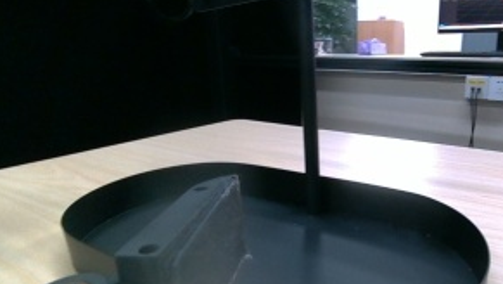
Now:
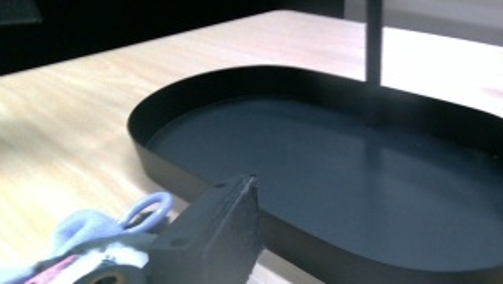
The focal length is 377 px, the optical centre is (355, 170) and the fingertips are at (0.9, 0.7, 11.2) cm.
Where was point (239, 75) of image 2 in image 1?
[185, 172]
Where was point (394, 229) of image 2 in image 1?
out of view
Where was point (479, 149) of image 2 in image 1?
[414, 229]
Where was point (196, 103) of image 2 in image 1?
[139, 200]
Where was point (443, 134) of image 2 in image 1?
[380, 217]
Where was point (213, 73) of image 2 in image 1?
[159, 170]
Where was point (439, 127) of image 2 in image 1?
[376, 211]
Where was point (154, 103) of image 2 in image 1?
[94, 199]
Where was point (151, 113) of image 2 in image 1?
[89, 210]
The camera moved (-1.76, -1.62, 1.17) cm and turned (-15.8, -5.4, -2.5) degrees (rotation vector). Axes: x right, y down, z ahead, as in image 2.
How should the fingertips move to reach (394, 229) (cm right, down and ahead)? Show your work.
Same point in image 1: out of view, so can't triangulate
Estimated depth ~ 20.3 cm
Right of the camera = (x - centre x) * depth / focal length = (394 - 355) * 20.3 / 377 = 2.1 cm
Down from the camera = (y - centre y) * depth / focal length = (229 - 170) * 20.3 / 377 = 3.2 cm
From the fingertips = (right, down, depth) - fingertips = (2.1, 3.2, 20.3) - (0.9, 0.7, 11.2) = (1.2, 2.5, 9.1) cm
Is that point where the fingertips would close? no
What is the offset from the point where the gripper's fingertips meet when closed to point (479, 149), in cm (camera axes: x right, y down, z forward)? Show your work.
Same point in image 1: (414, 229)
Lens distortion: small
Corrected for the turn = (414, 229) rotated by (15.8, 5.4, 2.5) degrees = (450, 128)
Shift in x = 450 - 479 = -29 px
Pixels from centre = 450 - 355 = 95 px
Depth = (focal length * move right - pixels from centre * move ahead) / shift = (377 * (-1.76) - 95 * 1.17) / (-29) = (-663.52 - 111.15) / (-29) = -774.67 / (-29) = 26.7 cm
Right of the camera = (x - centre x) * depth / focal length = (479 - 355) * 26.7 / 377 = 8.8 cm
Down from the camera = (y - centre y) * depth / focal length = (149 - 170) * 26.7 / 377 = -1.5 cm
From the fingertips = (right, down, depth) - fingertips = (8.8, -1.5, 26.7) - (0.9, 0.7, 11.2) = (7.9, -2.2, 15.5) cm
Is that point where the fingertips would close? no
